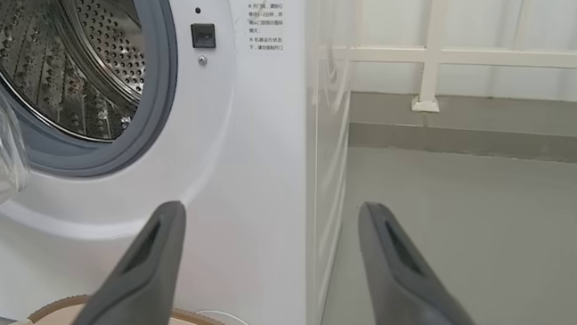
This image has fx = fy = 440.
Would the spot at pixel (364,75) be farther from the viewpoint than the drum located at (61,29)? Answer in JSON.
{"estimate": true}
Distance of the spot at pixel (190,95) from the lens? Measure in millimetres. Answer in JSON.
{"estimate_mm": 443}
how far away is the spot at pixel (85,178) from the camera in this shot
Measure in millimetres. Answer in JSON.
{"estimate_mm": 529}
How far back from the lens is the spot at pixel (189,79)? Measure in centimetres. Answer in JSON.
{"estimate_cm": 43.5}
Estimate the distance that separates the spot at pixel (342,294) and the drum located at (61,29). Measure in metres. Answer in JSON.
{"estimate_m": 0.743}
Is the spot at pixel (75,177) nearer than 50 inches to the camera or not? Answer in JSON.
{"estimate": true}
